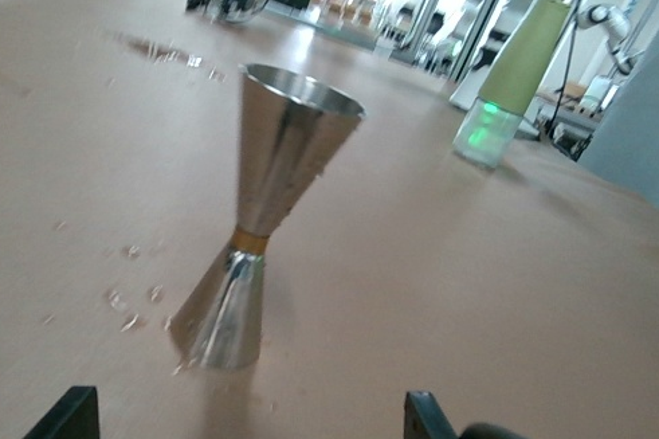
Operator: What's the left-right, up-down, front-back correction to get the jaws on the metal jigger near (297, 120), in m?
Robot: right by 0.014, up by 0.094 and forward by 0.013
